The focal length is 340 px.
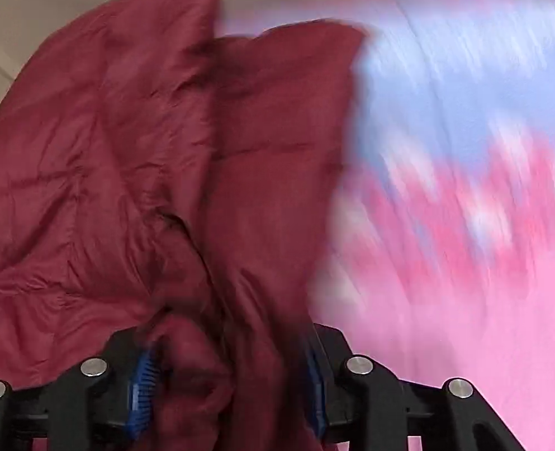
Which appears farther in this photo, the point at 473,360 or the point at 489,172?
the point at 489,172

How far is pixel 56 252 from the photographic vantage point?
128mm

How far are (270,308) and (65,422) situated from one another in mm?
69

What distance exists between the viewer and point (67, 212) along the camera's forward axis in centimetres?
13.4

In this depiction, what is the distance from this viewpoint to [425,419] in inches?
2.77

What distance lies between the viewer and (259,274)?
0.357 feet

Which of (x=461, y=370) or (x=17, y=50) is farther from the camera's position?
(x=17, y=50)

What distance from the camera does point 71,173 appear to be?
0.14 meters

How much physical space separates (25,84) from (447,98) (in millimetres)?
322

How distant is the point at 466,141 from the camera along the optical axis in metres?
0.24

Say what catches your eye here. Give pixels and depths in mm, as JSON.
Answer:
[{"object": "jacket", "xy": [126, 175], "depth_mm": 130}]

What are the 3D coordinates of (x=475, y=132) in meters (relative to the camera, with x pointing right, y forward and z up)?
(0.163, 0.240, 0.072)

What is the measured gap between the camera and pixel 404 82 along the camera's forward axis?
26.3 centimetres

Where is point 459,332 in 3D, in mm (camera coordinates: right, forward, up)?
(101, 163, -57)

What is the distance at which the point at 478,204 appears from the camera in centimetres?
20.5

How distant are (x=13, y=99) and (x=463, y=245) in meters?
0.29

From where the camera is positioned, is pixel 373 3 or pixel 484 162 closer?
pixel 484 162

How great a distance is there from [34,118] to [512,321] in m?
0.28
